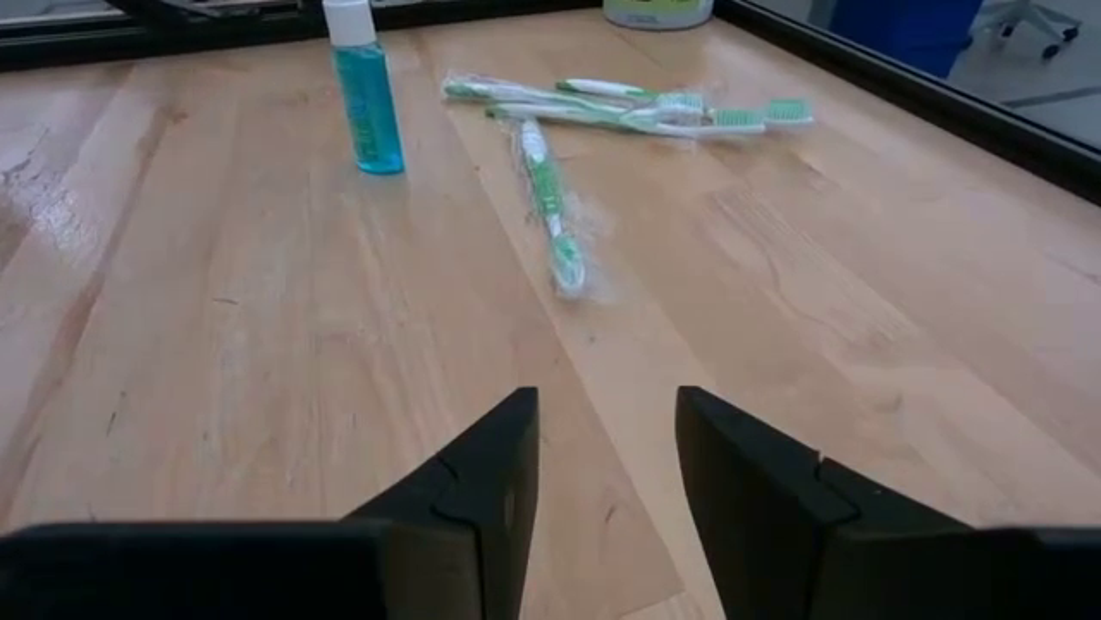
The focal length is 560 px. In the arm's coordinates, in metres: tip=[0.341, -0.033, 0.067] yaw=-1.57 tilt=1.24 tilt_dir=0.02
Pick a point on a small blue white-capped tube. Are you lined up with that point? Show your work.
Small blue white-capped tube: pixel (360, 95)
Spot straight below the gripper: (603, 579)
Gap right in the image ≈ -0.116 m
Gap up in the image ≈ 0.231 m
Image right, in the arm's axes = (cos(yaw), sin(yaw)) = (cos(-1.57), sin(-1.57)) = (0.001, -1.000)
Image up, in the arm's axes = (-sin(yaw), cos(yaw)) = (1.000, 0.001)
Move = gap right · image right + gap up · image up = -0.116 · (0.001, -1.000) + 0.231 · (1.000, 0.001) = (0.231, 0.116) m
Target = tip + move = (0.341, -0.033) + (0.231, 0.116) = (0.572, 0.083) m
Length of the move = √(0.231² + 0.116²) = 0.258 m
Lined up (within 0.02 m)? 0.258 ≥ 0.02, so no
